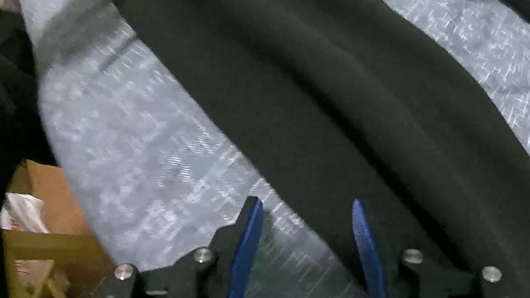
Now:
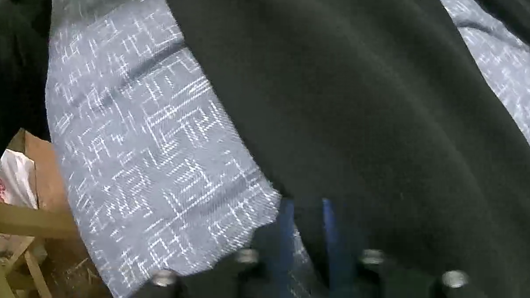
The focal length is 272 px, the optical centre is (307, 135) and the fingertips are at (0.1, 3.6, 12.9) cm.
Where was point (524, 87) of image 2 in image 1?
[436, 3]
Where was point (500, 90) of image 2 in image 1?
[408, 10]
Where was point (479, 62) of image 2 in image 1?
out of view
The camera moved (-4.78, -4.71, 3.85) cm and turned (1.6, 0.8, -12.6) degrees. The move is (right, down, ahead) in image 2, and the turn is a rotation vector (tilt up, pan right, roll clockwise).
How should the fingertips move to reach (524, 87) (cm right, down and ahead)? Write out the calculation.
In image 1: (436, 3)
Lens distortion: too large to triangulate
Depth ≈ 18.1 cm
Right of the camera ≈ 19.3 cm
Down from the camera ≈ -4.3 cm
From the fingertips = (right, down, depth) - fingertips = (19.3, -4.3, 18.1) - (0.1, 3.6, 12.9) = (19.2, -7.9, 5.2) cm
Between the fingers? no
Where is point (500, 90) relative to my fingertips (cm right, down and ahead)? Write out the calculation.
In image 1: (408, 10)
Lens distortion: too large to triangulate
Depth ≈ 17.9 cm
Right of the camera ≈ 15.7 cm
Down from the camera ≈ -3.7 cm
From the fingertips = (right, down, depth) - fingertips = (15.7, -3.7, 17.9) - (0.1, 3.6, 12.9) = (15.6, -7.3, 5.0) cm
Between the fingers? no
